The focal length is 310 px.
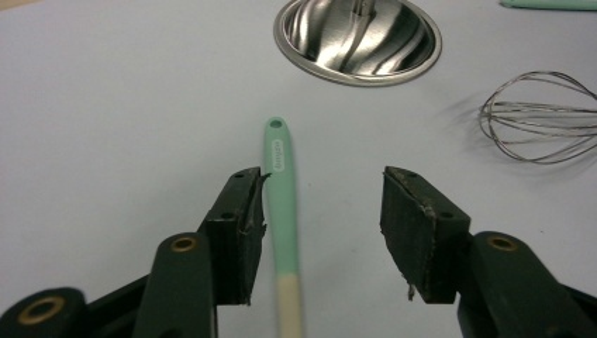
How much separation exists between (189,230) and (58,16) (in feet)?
0.855

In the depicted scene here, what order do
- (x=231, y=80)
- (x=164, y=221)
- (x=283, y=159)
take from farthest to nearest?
(x=231, y=80), (x=283, y=159), (x=164, y=221)

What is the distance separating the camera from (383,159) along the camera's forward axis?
0.198 meters

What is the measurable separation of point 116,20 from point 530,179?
1.165 feet

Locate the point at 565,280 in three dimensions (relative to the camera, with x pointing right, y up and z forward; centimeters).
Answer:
(13.9, -5.8, 15.7)

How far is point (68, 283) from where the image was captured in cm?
14.7

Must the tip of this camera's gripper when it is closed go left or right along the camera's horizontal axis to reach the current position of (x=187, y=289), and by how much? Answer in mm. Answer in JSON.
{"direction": "left", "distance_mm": 30}

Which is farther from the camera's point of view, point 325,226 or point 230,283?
point 325,226

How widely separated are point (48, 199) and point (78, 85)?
3.94 inches

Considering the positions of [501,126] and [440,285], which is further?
[501,126]

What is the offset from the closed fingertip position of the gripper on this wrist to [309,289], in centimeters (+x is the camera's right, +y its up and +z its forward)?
(-0.4, -5.2, 3.7)

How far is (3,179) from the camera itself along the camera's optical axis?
0.179 meters

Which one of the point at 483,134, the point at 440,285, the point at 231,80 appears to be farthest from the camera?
the point at 231,80

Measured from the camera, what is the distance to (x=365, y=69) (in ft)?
0.786

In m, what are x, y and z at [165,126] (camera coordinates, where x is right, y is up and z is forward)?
(-0.091, 0.030, 0.208)

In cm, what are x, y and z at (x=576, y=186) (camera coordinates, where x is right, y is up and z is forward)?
(17.5, -1.1, 19.1)

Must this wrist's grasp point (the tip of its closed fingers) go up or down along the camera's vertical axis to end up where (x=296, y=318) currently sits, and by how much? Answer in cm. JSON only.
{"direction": "down", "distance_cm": 6.2}

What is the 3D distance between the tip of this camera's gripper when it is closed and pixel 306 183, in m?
0.073

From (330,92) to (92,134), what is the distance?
168 millimetres

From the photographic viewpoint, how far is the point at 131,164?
18.9cm

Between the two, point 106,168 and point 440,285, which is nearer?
point 440,285

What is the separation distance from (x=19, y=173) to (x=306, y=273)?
0.592 feet

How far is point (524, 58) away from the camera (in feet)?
0.860

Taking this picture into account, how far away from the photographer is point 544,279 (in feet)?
0.181

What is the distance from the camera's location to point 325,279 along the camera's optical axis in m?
0.154

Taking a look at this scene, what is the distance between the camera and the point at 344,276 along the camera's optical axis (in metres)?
0.155

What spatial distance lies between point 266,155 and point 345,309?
99 millimetres
